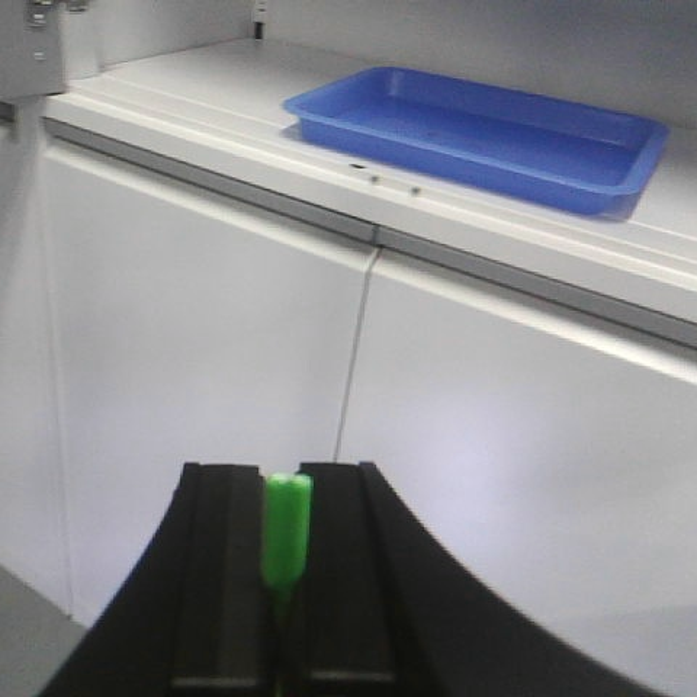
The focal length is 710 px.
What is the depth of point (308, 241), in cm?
67.6
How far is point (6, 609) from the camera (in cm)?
126.9
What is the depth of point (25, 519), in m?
1.219
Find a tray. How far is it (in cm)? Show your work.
Position in the image: (567, 156)
Edges: (297, 97), (650, 173)
Span in pixels = √((650 - 297)² + (173 - 97)²) = 361 px
Physical span ≈ 33.2 cm
Depth = focal length × physical span / span in pixels = 710 × 33.2 / 361 = 65.3 cm
